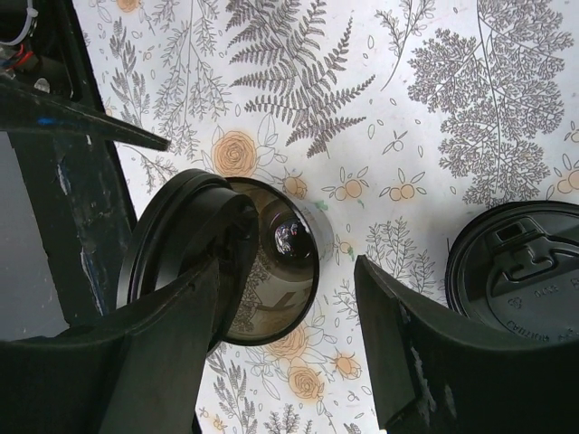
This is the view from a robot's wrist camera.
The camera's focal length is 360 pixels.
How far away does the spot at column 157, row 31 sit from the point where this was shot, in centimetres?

Roughly 29.9 centimetres.

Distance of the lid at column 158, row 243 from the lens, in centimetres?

Roughly 12.7 centimetres.

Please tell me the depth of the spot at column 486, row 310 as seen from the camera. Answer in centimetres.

Roughly 20.2 centimetres.

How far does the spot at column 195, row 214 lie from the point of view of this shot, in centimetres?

Roughly 13.6 centimetres.

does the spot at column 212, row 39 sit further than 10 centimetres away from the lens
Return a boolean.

True

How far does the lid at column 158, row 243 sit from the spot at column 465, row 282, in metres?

Roughly 0.170 metres.

